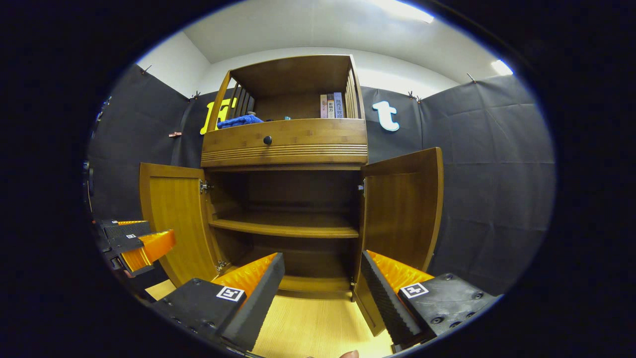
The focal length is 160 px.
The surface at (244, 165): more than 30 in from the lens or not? no
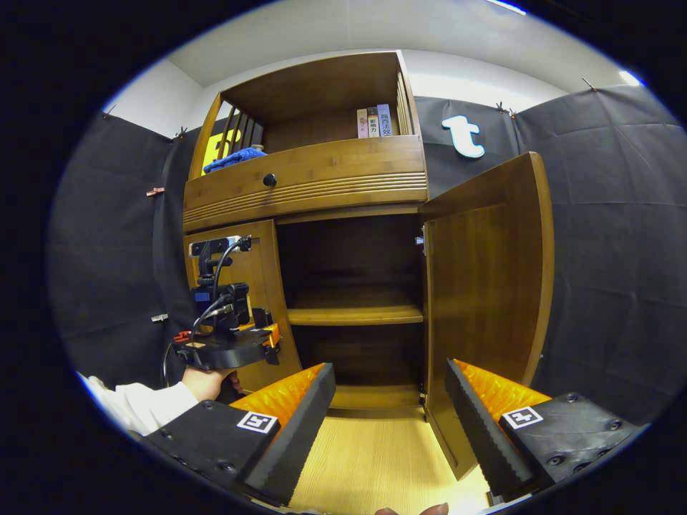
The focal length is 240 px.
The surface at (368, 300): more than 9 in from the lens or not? yes
